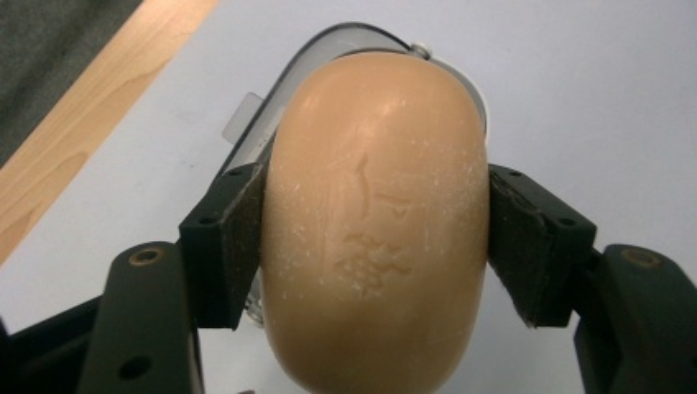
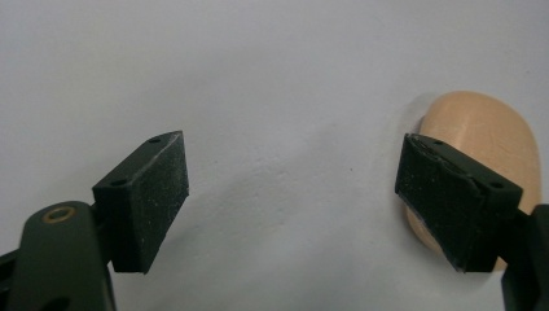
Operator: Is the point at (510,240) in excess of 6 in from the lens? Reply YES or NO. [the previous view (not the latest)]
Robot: NO
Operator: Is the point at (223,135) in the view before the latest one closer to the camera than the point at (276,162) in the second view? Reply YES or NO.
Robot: NO
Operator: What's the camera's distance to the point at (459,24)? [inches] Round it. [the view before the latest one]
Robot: around 8 in
